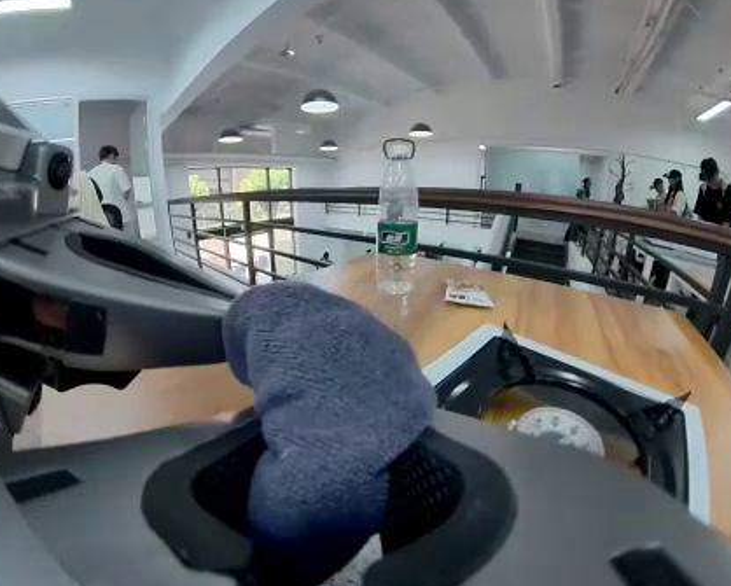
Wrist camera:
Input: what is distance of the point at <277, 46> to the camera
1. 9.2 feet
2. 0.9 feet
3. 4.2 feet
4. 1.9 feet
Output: 1
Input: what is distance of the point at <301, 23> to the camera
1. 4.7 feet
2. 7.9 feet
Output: 2
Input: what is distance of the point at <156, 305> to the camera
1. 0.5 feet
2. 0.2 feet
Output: 2
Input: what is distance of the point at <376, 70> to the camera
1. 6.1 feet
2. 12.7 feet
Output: 2
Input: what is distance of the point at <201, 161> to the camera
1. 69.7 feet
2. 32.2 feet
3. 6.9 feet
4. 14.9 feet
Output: 4
